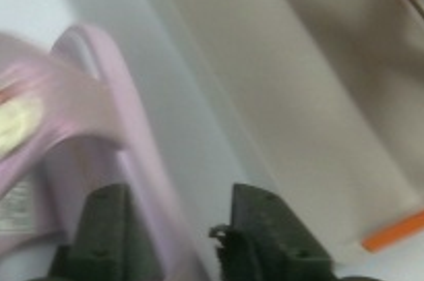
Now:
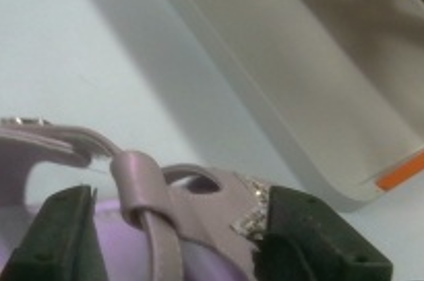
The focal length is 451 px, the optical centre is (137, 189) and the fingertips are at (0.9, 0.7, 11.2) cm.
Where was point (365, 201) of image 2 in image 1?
[346, 263]
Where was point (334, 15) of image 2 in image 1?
[337, 44]
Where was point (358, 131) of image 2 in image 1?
[349, 179]
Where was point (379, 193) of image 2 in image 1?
[364, 255]
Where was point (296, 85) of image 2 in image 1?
[287, 123]
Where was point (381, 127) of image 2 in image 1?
[374, 175]
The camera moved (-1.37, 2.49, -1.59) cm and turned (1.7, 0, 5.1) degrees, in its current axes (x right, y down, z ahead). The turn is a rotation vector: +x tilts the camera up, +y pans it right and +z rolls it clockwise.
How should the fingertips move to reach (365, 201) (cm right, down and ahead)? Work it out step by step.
In image 1: (346, 263)
Lens distortion: small
Without the rotation = (346, 263) rotated by (-1.7, 0, -5.1) degrees = (353, 258)
Parallax in y = 258 − 201 = 57 px
Pixels from centre = 258 − 189 = 69 px
Depth = (focal length × move down − pixels from centre × move ahead) ÷ parallax = (451 × 2.49 − 69 × (-1.59)) ÷ 57 = (1122.99 − (-109.71)) ÷ 57 = 1232.7 ÷ 57 = 21.6 cm
Right of the camera = (x − centre x) × depth ÷ focal length = (365 − 137) × 21.6 ÷ 451 = 10.9 cm
Down from the camera = (y − centre y) × depth ÷ focal length = (201 − 189) × 21.6 ÷ 451 = 0.6 cm
Offset = (right, down, depth) − fingertips = (10.9, 0.6, 21.6) − (0.9, 0.7, 11.2) = (10.0, -0.1, 10.4) cm
Between the fingers? no
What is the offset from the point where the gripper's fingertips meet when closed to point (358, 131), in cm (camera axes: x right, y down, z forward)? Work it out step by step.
In image 1: (349, 179)
Lens distortion: small
Without the rotation = (349, 179) rotated by (-1.7, 0, -5.1) degrees = (348, 174)
Parallax in y = 174 − 131 = 43 px
Pixels from centre = 174 − 189 = -15 px
Depth = (focal length × move down − pixels from centre × move ahead) ÷ parallax = (451 × 2.49 − (-15) × (-1.59)) ÷ 43 = (1122.99 − 23.85) ÷ 43 = 1099.14 ÷ 43 = 25.6 cm
Right of the camera = (x − centre x) × depth ÷ focal length = (358 − 137) × 25.6 ÷ 451 = 12.5 cm
Down from the camera = (y − centre y) × depth ÷ focal length = (131 − 189) × 25.6 ÷ 451 = -3.3 cm
Offset = (right, down, depth) − fingertips = (12.5, -3.3, 25.6) − (0.9, 0.7, 11.2) = (11.6, -4.0, 14.4) cm
Between the fingers? no
